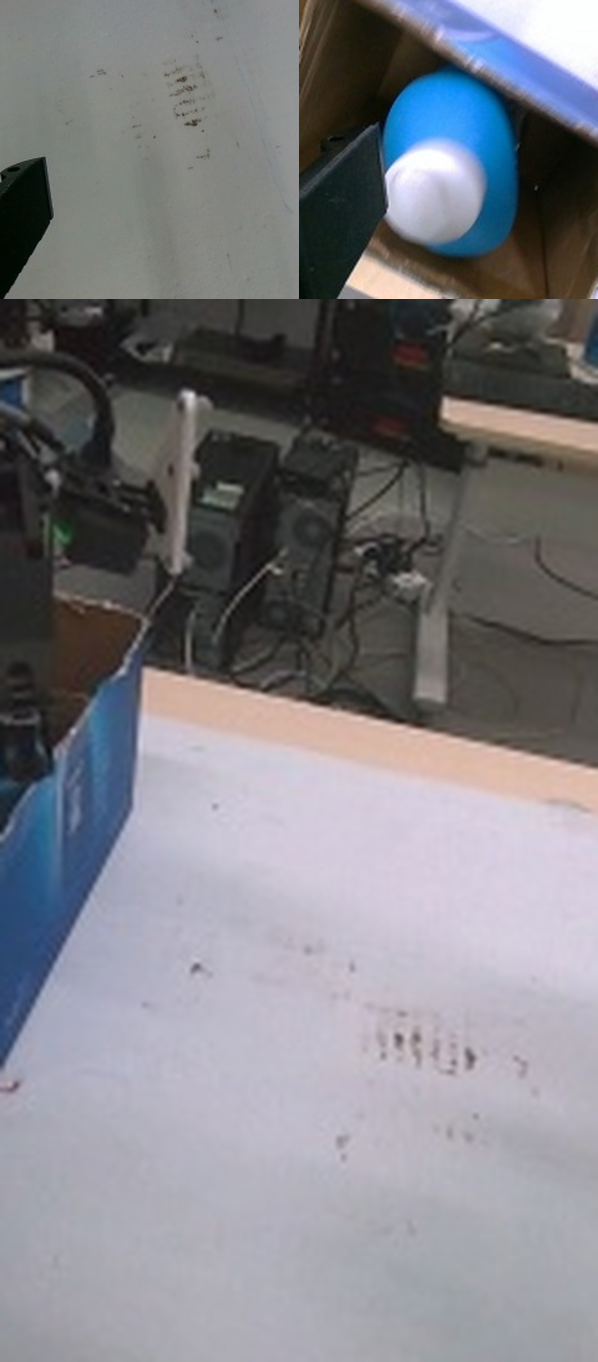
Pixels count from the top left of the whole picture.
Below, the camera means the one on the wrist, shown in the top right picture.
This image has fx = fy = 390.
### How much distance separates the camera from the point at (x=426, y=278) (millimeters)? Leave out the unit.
176

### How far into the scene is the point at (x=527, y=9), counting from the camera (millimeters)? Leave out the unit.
281

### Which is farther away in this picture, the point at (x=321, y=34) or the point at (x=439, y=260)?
point at (x=439, y=260)

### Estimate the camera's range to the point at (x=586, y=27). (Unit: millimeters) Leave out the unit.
276

